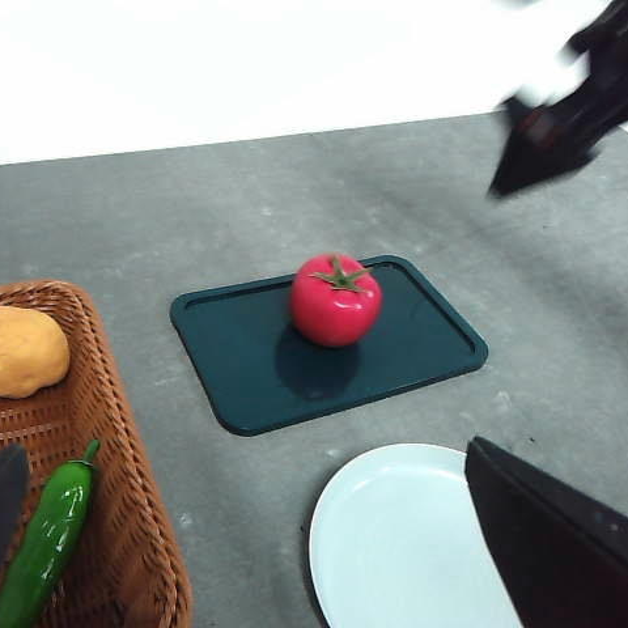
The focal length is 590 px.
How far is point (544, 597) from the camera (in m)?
0.095
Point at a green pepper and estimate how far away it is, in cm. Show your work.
Pixel: (50, 537)
Edge pixels: (27, 528), (73, 549)
Span in pixels = sqrt((73 - 27)^2 + (549 - 528)^2) = 51 px
Real span ≈ 3.0 cm
Distance from the camera = focal length * real span / span in pixels = 590 * 3.0 / 51 = 34.7 cm
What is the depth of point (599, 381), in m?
0.551
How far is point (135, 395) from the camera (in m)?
0.474
